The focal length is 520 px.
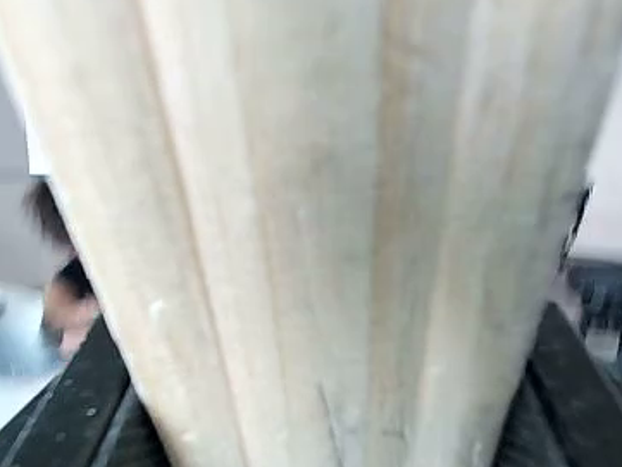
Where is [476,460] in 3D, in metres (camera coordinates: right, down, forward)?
(0.021, 0.029, 0.066)

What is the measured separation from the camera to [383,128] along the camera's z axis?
4.2cm

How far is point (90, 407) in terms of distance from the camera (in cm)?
6.1

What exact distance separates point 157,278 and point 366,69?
1.13 inches

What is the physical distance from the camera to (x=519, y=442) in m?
0.063

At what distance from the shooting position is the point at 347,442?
6.1cm

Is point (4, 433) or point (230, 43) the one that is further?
point (4, 433)

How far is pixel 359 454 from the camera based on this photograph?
62 millimetres

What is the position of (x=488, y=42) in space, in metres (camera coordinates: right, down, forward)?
(0.013, -0.014, 0.039)

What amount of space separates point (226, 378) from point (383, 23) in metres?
0.039

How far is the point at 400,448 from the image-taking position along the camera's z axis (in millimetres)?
62

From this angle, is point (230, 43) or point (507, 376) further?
point (507, 376)

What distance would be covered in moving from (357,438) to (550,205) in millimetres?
34

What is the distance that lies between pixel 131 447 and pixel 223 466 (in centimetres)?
1.2

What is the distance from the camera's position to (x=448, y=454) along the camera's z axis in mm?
63

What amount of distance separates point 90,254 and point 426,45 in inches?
1.49

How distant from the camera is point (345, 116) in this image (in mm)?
41

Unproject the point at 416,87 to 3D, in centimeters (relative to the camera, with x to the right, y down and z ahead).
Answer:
(0.8, -1.1, 4.0)

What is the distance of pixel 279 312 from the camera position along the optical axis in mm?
52

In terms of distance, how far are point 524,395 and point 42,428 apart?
5.6 cm
